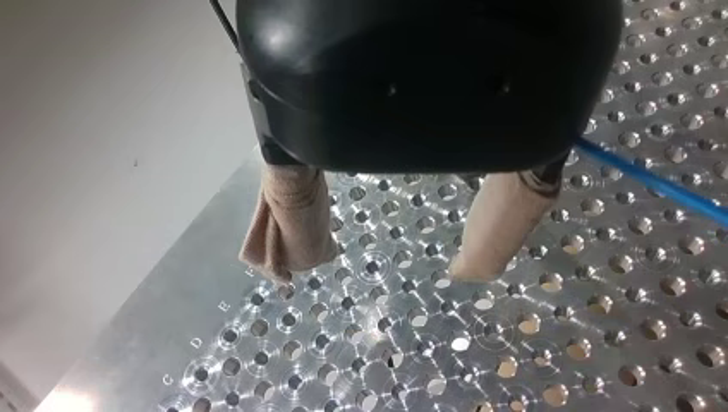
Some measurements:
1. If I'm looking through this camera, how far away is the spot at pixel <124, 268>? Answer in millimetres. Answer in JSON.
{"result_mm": 1138}
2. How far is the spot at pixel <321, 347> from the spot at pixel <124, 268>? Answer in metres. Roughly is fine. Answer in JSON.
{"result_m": 1.05}
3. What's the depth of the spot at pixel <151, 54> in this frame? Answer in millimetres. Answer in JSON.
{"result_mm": 1474}
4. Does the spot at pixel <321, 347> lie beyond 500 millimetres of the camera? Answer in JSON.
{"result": false}
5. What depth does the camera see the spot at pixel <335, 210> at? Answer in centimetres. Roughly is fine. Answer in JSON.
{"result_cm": 26}
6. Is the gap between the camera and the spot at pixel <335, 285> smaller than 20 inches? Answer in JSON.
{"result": true}
